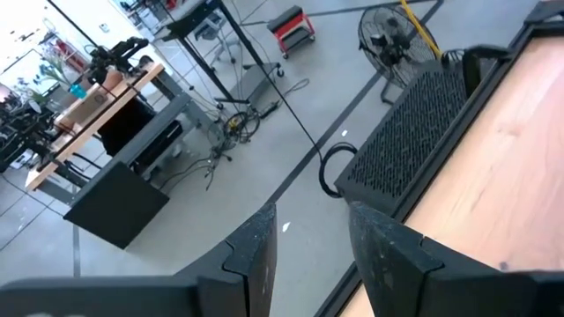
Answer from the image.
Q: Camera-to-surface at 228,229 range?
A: 187 centimeters.
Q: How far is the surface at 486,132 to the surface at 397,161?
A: 38 centimeters.
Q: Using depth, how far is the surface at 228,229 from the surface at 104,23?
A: 355 centimeters.
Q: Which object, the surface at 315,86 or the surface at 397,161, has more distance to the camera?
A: The surface at 315,86.
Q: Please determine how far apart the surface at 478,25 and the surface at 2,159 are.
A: 346 centimeters.
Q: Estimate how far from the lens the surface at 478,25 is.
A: 193 centimeters.
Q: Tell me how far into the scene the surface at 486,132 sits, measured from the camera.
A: 43 centimeters.
